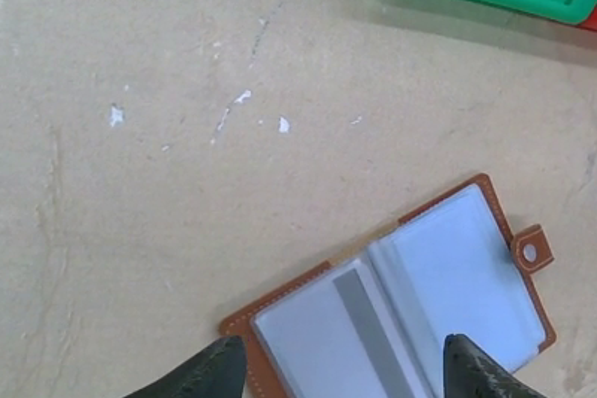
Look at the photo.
Question: In this image, is the brown card holder located at (532, 252) less than 10 cm from the tips of the fingers? Answer yes or no.
Answer: No.

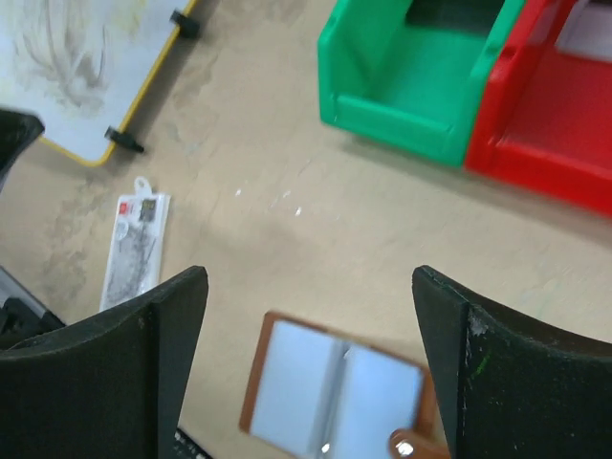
Question: In this image, is the card holder located at (323, 389) less than 30 cm from the tips of the fingers? Answer yes or no.
Answer: Yes.

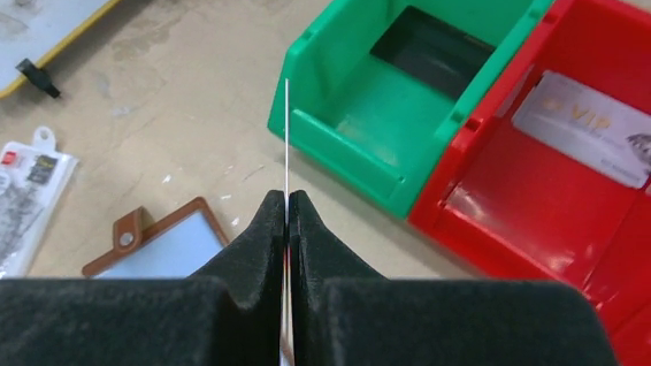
Question: In this image, is the pale silvery credit card located at (565, 114) less than 12 cm from the tips of the fingers? Answer yes or no.
Answer: No.

